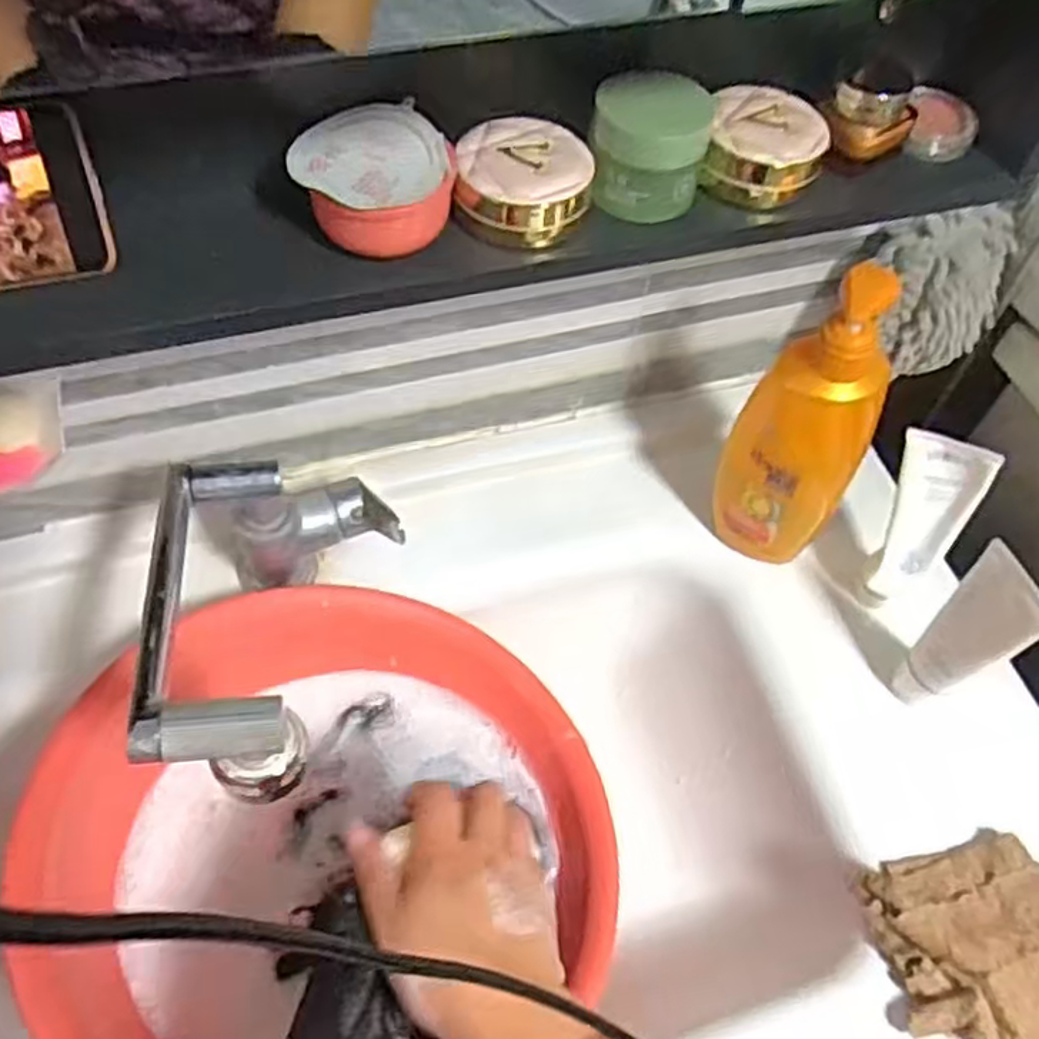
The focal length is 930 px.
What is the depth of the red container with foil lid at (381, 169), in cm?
47.3
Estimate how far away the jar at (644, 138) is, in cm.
48.9
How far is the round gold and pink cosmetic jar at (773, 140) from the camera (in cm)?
52.5
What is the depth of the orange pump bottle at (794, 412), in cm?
62.6
